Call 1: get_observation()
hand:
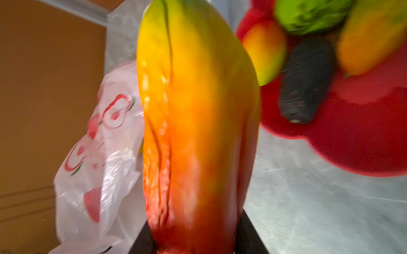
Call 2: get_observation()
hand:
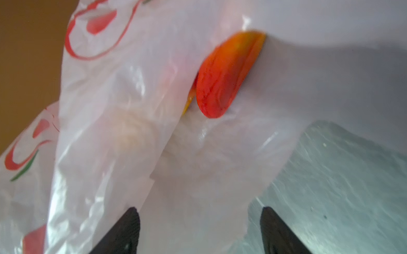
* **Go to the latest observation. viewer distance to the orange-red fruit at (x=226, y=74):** 161 millimetres
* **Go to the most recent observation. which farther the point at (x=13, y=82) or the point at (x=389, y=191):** The point at (x=13, y=82)
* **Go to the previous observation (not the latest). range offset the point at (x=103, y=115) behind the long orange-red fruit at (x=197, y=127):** 245 millimetres
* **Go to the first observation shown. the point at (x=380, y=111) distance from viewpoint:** 167 millimetres
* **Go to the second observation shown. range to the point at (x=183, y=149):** 253 millimetres
